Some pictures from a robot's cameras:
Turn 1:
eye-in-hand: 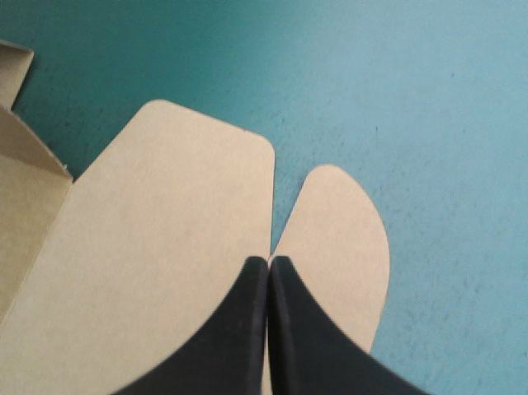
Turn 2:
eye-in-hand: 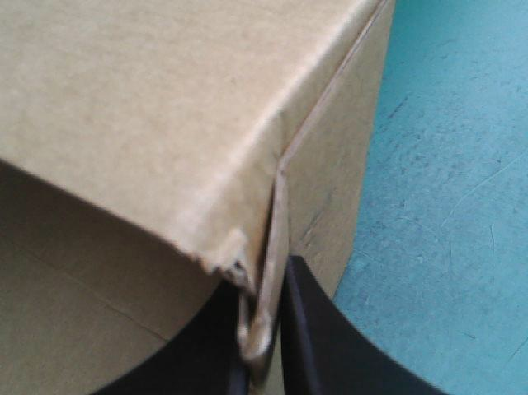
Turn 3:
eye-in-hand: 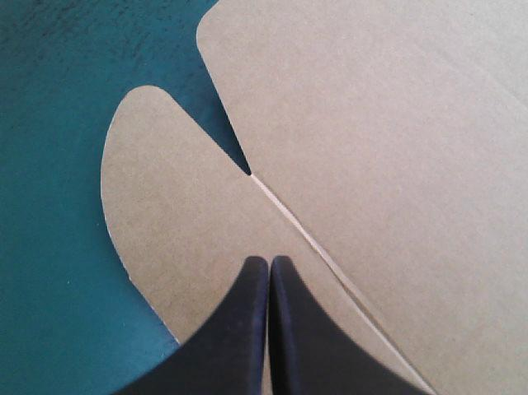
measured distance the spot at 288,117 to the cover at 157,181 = 10.2 cm.
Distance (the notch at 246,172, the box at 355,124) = 8.4 cm.
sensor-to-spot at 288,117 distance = 28.9 cm.
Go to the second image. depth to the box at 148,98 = 9.6 cm.
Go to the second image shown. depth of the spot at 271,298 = 9.0 cm.
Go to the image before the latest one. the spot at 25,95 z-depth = 9.5 cm.
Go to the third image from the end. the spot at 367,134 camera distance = 37.1 cm.
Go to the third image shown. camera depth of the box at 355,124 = 28.7 cm.
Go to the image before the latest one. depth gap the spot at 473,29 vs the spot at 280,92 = 25.3 cm.
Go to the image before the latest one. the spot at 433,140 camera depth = 29.5 cm.
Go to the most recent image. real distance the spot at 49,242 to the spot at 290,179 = 16.2 cm.
